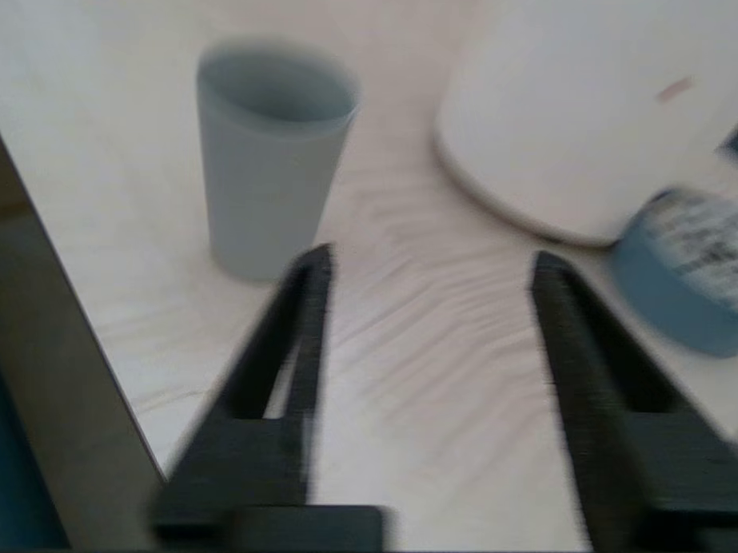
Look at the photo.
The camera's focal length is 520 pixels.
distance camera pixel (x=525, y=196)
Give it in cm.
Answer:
38cm
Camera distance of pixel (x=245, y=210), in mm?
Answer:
275mm
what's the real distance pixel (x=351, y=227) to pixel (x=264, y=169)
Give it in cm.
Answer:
12cm
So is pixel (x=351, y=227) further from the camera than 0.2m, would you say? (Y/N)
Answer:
Y
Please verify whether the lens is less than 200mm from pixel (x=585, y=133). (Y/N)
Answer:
N
